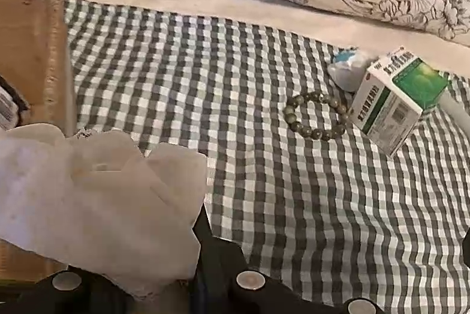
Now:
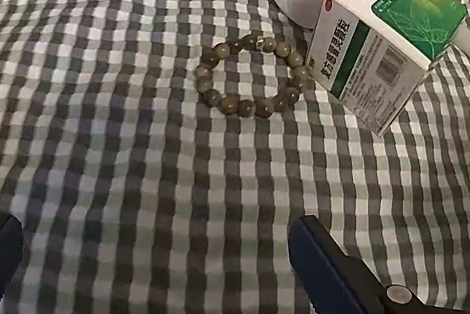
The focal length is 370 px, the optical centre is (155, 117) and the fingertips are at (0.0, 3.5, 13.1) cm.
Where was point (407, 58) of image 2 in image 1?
[410, 109]
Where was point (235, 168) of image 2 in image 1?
[312, 167]
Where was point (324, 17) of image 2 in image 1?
[364, 84]
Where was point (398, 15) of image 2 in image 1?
[406, 85]
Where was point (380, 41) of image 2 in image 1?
[396, 99]
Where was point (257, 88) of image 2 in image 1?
[320, 124]
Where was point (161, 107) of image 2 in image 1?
[267, 128]
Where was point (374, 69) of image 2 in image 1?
[391, 115]
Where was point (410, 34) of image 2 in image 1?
[412, 95]
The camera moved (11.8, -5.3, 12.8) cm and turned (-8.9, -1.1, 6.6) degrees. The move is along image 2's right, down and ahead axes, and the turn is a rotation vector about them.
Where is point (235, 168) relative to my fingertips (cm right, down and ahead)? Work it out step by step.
In image 1: (312, 167)
Lens distortion: too large to triangulate
Estimated depth ≈ 21.6 cm
Right of the camera = (x - centre x) × depth / focal length = (235 - 155) × 21.6 / 370 = 4.7 cm
Down from the camera = (y - centre y) × depth / focal length = (168 - 117) × 21.6 / 370 = 3.0 cm
From the fingertips = (right, down, depth) - fingertips = (4.7, 3.0, 21.6) - (0.0, 3.5, 13.1) = (4.7, -0.5, 8.5) cm
Is that point where the fingertips would close? no
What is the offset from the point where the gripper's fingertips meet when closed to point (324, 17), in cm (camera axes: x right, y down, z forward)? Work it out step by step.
In image 1: (364, 84)
Lens distortion: too large to triangulate
Estimated depth ≈ 20.8 cm
Right of the camera ≈ 10.5 cm
Down from the camera ≈ -6.2 cm
From the fingertips = (right, down, depth) - fingertips = (10.5, -6.2, 20.8) - (0.0, 3.5, 13.1) = (10.5, -9.7, 7.7) cm
Is that point where the fingertips would close? no
